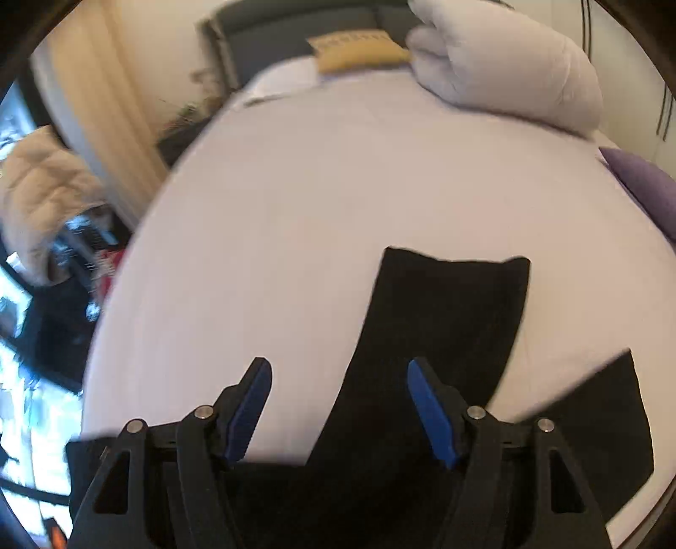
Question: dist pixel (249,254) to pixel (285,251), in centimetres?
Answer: Around 5.4cm.

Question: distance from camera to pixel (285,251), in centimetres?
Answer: Looks like 32.6cm.

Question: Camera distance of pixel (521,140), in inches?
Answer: Roughly 16.6in from the viewpoint.

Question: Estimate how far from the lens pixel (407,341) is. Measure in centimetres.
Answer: Depth: 19.5cm.

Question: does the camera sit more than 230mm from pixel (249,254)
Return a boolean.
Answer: True

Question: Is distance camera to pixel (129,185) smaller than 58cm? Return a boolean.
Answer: False

